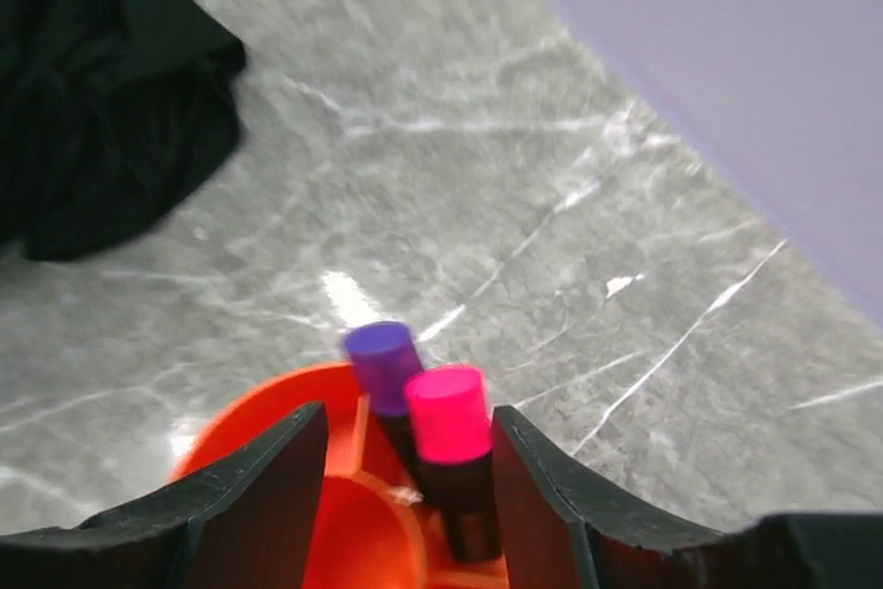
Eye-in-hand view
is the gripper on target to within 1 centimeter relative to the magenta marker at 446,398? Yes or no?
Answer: No
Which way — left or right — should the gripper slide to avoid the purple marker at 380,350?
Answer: Right
